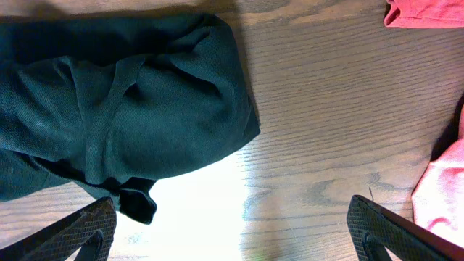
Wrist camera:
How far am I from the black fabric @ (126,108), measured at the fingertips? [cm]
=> It measures 10.9cm.
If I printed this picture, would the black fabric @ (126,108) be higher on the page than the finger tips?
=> Yes.
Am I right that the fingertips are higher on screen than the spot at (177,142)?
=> No.
